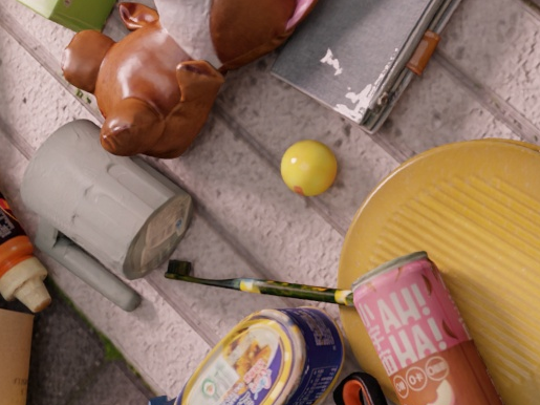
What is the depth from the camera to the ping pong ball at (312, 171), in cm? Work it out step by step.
Opposite edges: (279, 168), (338, 168)
True span parallel to the image plane ~ 4.2 cm
Span in pixels = 338 - 279 = 59 px
Focal length ~ 960 px
Depth = focal length * true span / span in pixels = 960 * 4.2 / 59 = 68.3 cm
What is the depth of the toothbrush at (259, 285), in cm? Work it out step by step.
Opposite edges: (166, 267), (352, 302)
True span parallel to the image plane ~ 13.6 cm
Span in pixels = sqrt((352 - 166)**2 + (302 - 267)**2) = 189 px
Depth = focal length * true span / span in pixels = 960 * 13.6 / 189 = 69.1 cm
